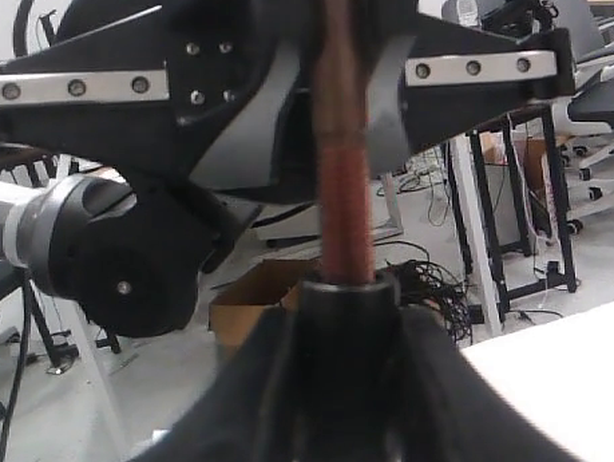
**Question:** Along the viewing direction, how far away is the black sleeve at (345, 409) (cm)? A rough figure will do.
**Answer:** 11cm

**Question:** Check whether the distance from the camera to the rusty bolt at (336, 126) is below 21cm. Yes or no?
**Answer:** Yes

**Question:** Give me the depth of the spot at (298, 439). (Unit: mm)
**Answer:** 111mm

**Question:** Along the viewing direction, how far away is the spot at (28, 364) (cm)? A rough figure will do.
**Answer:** 276cm

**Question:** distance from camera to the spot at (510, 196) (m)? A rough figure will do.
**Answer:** 2.44m

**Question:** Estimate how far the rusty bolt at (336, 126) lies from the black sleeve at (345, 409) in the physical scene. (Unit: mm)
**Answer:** 45mm

